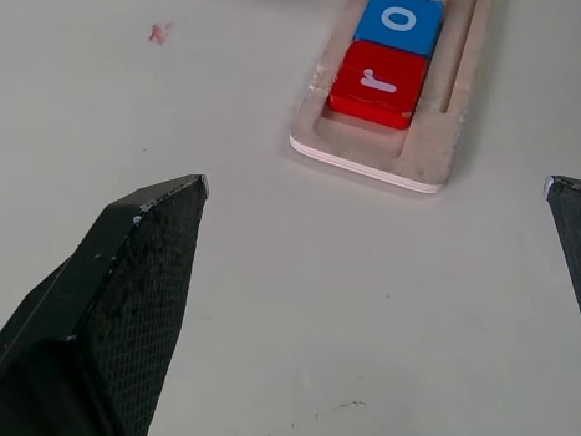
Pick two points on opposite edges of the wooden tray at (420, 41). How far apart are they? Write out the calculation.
Actual span ≈ 6.0 cm
Edge pixels: (338, 19), (479, 57)
Span in pixels = √((479 - 338)² + (57 - 19)²) = 146 px
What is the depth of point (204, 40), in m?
0.198
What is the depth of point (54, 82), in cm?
18.3
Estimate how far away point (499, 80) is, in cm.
19.9
